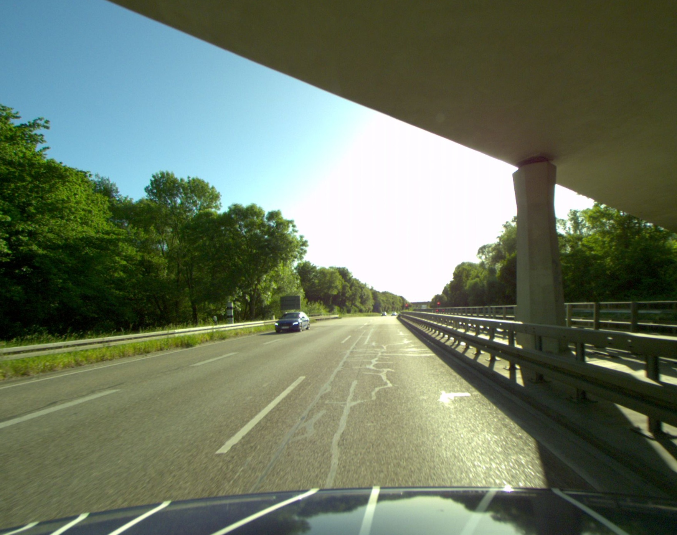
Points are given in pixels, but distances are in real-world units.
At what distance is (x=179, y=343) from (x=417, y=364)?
11036mm

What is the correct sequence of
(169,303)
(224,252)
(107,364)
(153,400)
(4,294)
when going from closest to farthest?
(153,400), (107,364), (4,294), (224,252), (169,303)

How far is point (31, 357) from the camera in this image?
32.6 ft

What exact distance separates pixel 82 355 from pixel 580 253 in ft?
135

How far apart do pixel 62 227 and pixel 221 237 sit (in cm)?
1312

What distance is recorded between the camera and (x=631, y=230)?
34157mm

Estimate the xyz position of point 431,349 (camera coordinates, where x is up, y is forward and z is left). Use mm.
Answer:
(-3137, 12812, -3610)

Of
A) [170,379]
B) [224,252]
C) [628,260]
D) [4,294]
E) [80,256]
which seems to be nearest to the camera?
[170,379]

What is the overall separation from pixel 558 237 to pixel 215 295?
2919 cm

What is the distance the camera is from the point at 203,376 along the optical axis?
30.0ft

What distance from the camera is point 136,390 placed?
7.89 meters

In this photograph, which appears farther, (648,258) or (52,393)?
(648,258)

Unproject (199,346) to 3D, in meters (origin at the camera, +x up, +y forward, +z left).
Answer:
(-3.84, 17.13, 6.50)

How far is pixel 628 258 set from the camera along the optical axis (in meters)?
29.9

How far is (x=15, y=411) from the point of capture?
6697mm

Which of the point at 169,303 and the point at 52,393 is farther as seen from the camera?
the point at 169,303

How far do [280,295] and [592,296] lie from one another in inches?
1543

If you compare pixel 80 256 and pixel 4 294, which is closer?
pixel 4 294

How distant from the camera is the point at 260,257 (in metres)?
34.0

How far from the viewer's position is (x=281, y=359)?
11838mm

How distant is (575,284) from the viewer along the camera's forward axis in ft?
114

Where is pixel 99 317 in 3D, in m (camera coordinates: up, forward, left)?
(-4.51, 31.76, 19.96)

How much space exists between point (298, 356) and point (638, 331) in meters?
9.73
